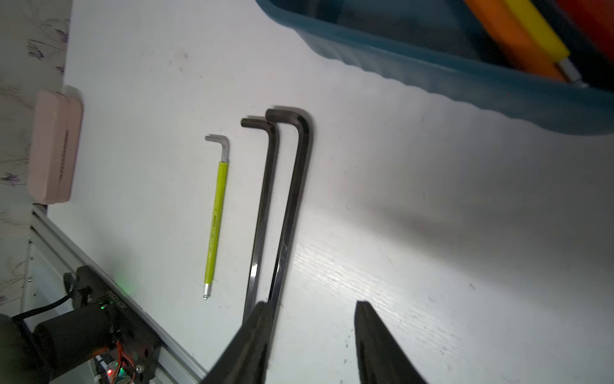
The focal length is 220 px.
1. How much should the claw move across and up or down to aim at the dark teal storage box located at 444,66? I need it in mm. Answer in JSON. Count left and down as positive.
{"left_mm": -60, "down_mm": -92}
2. sideways move needed to align with the green-sleeved hex key located at 220,139? I need it in mm. Answer in JSON. Use signs: + is left.
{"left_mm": 91}
3. If I want the jaws centered on the green-sleeved hex key located at 220,139 vertically in the wrist view, how far up or down do I go? I need it in mm. Answer in JSON. Count down as positive.
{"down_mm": -33}
4. how far ahead of the gripper tips is the dark teal storage box located at 444,66 along its axis
I need it in mm. Answer in JSON.
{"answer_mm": 46}
